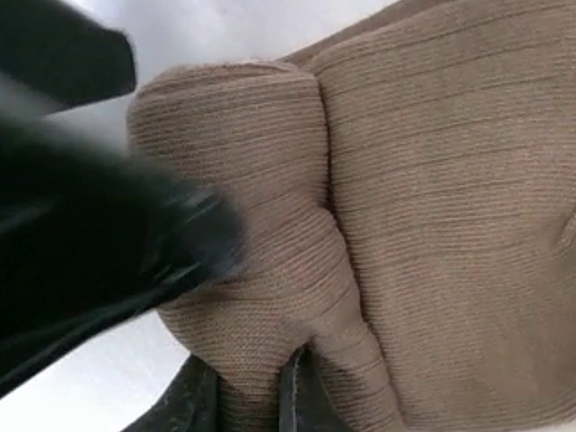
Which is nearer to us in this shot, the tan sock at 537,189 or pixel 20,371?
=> Pixel 20,371
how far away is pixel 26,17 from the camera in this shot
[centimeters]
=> 14.1 cm
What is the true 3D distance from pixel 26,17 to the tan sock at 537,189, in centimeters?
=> 10.2 cm
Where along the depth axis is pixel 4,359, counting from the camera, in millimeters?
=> 94 mm
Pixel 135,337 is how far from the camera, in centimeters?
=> 18.2 cm
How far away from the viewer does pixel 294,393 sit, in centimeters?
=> 11.0 cm
